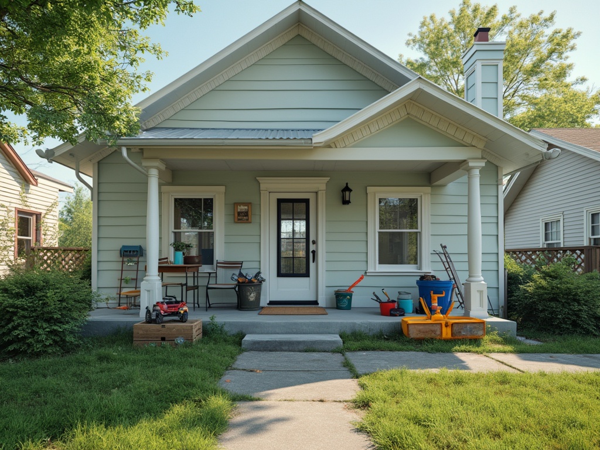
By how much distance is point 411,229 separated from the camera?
7984 mm

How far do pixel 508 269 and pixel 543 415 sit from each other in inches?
234

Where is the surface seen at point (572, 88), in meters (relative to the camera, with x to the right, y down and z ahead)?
(12.74, -6.38, 20.11)

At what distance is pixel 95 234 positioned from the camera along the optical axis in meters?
7.76

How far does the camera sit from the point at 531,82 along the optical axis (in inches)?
794

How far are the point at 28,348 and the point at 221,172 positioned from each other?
4084mm

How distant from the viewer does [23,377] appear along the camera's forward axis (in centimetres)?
430

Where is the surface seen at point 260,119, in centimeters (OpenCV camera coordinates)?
(-74, -197, 798)

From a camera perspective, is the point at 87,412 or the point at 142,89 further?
the point at 142,89

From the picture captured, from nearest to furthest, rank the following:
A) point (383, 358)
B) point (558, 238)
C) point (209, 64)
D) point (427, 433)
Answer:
1. point (427, 433)
2. point (383, 358)
3. point (209, 64)
4. point (558, 238)

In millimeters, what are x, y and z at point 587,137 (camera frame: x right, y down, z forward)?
(7956, -2425, 11891)

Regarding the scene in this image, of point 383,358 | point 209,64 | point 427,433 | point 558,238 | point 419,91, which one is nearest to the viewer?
point 427,433

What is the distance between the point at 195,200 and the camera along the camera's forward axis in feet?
26.2

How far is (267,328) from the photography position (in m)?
6.23

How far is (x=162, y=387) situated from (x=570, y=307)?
241 inches

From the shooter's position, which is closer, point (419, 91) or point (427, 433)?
point (427, 433)

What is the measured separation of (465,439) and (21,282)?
551 centimetres

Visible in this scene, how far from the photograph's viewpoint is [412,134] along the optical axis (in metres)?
6.51

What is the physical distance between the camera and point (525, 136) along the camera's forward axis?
6.21 meters

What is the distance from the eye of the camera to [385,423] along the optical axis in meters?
3.05

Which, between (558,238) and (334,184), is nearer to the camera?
(334,184)

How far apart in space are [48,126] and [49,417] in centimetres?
406

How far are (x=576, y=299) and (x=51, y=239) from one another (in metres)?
13.6
